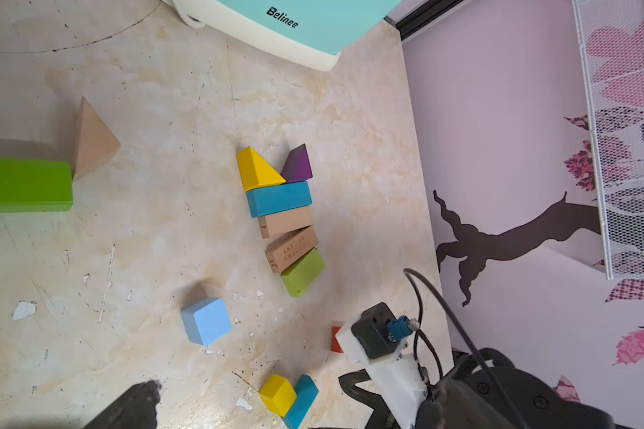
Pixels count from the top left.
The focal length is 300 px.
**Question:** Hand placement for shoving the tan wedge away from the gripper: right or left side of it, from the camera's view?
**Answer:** Right.

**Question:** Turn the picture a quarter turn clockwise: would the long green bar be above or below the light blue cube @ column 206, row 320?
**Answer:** Above.

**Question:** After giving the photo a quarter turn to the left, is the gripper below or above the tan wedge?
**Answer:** Above.

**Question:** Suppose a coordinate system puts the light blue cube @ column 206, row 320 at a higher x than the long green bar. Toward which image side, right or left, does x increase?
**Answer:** Right.

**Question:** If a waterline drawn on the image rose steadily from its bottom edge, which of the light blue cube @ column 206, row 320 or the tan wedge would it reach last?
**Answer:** The tan wedge.

